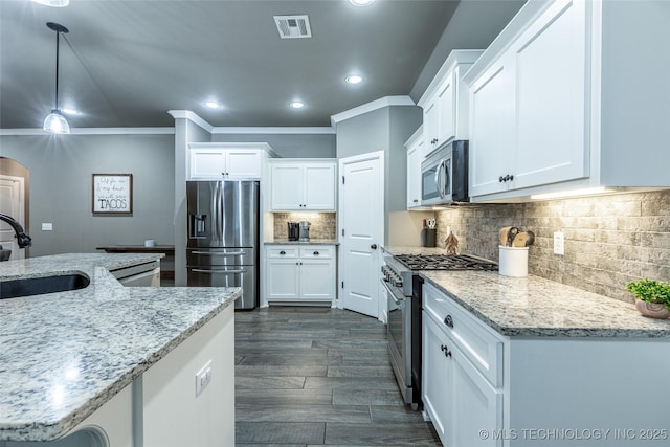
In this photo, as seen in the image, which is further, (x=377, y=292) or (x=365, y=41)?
(x=377, y=292)

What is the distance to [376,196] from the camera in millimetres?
3934

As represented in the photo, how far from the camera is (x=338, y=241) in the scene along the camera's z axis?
4.38m

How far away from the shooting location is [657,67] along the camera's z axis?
1036mm

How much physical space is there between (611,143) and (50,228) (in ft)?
23.7

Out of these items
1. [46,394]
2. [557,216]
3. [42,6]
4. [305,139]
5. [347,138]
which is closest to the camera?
[46,394]

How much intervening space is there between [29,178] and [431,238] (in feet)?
21.6

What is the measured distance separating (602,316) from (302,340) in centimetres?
258

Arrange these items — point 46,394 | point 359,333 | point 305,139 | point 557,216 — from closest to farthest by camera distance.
point 46,394, point 557,216, point 359,333, point 305,139

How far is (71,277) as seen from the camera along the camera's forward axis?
1.96 m

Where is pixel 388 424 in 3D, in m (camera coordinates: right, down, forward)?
(0.32, 1.21, 1.91)

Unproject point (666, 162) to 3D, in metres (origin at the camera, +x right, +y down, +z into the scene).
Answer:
(1.09, -0.20, 1.04)

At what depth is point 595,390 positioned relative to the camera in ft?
3.27

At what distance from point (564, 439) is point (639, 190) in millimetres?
900

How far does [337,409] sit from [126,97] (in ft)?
13.9

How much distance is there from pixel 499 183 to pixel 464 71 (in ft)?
2.93

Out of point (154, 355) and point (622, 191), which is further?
point (622, 191)

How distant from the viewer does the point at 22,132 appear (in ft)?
17.7

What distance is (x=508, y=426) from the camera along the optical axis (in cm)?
101

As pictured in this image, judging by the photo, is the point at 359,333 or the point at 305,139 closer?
the point at 359,333

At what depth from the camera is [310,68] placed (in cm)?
311

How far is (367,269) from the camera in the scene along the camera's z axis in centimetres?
401

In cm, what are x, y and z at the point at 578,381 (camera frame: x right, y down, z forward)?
(77, 50, 100)
